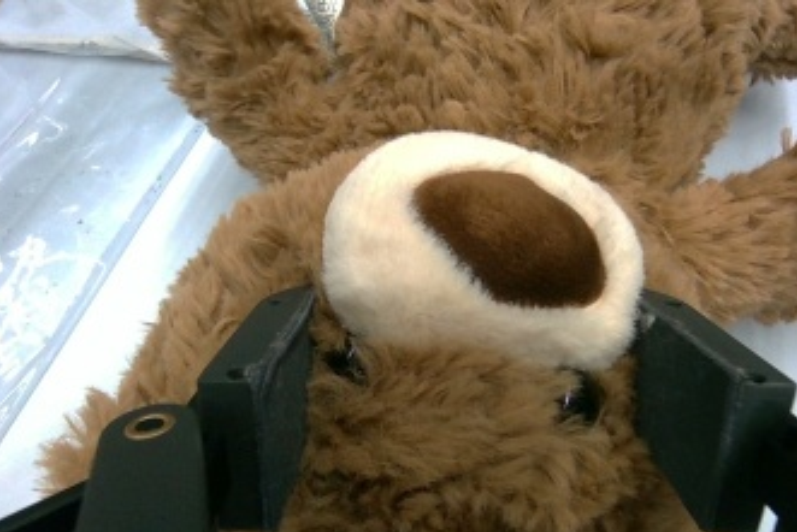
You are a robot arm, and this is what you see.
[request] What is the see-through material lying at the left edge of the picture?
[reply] Clear plastic sheeting
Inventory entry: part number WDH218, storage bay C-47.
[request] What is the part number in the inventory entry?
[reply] WDH218
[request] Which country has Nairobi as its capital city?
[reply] Nairobi is the capital city of Kenya.
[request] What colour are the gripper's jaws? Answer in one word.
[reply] Black
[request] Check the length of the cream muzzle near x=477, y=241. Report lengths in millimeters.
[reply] 55 mm
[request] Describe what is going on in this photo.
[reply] A fluffy stuffed toy animal lies on a white surface, appearing upside down to the camera. Two dark gripper jaws are positioned on either side of its head. Some clear plastic lies off to the left.
